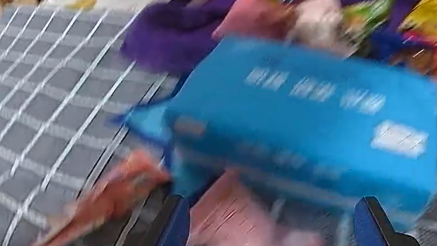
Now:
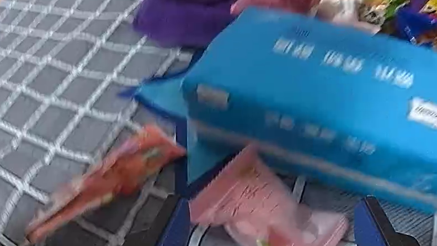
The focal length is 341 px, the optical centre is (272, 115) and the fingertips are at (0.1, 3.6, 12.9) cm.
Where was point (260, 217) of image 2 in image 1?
[238, 238]
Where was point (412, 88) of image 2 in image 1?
[379, 113]
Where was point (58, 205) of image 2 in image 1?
[55, 230]
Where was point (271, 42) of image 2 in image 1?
[245, 72]
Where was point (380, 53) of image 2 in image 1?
[351, 78]
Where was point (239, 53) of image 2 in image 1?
[216, 83]
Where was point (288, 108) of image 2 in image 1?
[263, 135]
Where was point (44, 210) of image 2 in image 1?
[42, 234]
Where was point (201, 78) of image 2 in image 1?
[181, 108]
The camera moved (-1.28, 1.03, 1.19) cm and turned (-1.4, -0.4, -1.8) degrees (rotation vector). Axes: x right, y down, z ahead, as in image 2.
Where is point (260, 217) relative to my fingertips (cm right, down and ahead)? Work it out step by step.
Same point in image 1: (238, 238)
Lens distortion: small
Without the rotation = (238, 238) rotated by (1.4, 0.4, 1.8) degrees = (237, 228)
Parallax in x = 237 − 260 = -23 px
Pixels from centre = 237 − 272 = -35 px
Depth = (focal length × move right − pixels from centre × move ahead) / parallax = (341 × (-1.28) − (-35) × 1.19) / (-23) = (-436.48 − (-41.65)) / (-23) = -394.83 / (-23) = 17.2 cm
Right of the camera ≈ -0.6 cm
Down from the camera ≈ 5.3 cm
Offset = (right, down, depth) − fingertips = (-0.6, 5.3, 17.2) − (0.1, 3.6, 12.9) = (-0.7, 1.7, 4.3) cm
Would closing now pinch that exact spot? no
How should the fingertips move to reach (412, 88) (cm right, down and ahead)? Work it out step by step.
Same point in image 1: (379, 113)
Lens distortion: too large to triangulate
Estimated depth ≈ 16.6 cm
Right of the camera ≈ 7.3 cm
Down from the camera ≈ -1.4 cm
Offset = (right, down, depth) − fingertips = (7.3, -1.4, 16.6) − (0.1, 3.6, 12.9) = (7.2, -5.0, 3.7) cm
Would closing now pinch that exact spot? no
